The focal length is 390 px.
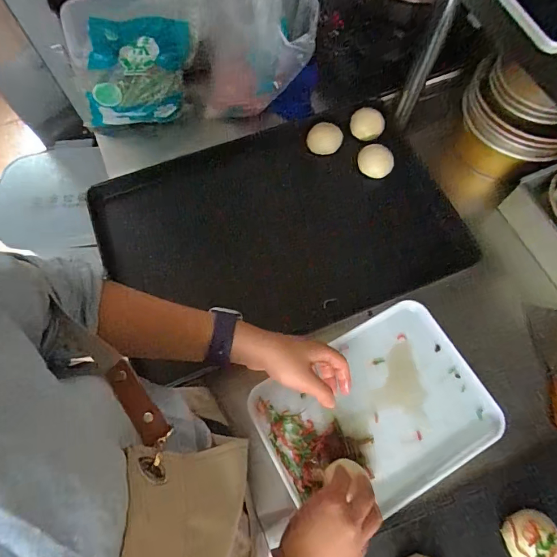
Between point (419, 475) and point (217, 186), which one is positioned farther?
point (217, 186)

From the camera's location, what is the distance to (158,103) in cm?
72.5

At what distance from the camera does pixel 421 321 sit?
62.2 centimetres

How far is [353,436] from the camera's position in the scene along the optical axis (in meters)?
0.56

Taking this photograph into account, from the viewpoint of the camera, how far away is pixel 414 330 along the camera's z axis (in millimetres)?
621

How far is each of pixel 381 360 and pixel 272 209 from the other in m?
0.37

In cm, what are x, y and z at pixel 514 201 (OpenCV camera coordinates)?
(42.5, -13.8, 70.0)

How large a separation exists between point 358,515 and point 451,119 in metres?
0.67

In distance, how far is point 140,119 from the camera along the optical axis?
2.415 ft

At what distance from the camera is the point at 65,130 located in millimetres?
1138

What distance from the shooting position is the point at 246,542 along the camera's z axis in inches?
15.16

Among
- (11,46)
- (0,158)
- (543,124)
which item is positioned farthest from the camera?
(0,158)

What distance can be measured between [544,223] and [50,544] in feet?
2.58

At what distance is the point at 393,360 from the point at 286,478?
9.35 inches

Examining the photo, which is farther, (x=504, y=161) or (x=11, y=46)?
(x=11, y=46)

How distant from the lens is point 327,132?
28.90 inches

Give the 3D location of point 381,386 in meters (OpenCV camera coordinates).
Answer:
(0.160, 0.168, 0.600)

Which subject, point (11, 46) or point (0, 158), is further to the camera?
point (0, 158)

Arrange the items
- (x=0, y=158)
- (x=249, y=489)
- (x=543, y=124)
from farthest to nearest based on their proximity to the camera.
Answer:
1. (x=0, y=158)
2. (x=543, y=124)
3. (x=249, y=489)

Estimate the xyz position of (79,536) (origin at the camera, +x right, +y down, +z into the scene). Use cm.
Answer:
(-8.7, 11.3, 17.0)

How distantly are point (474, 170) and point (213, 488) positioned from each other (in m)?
0.71

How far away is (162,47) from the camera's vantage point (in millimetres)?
685

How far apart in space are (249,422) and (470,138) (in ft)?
2.07
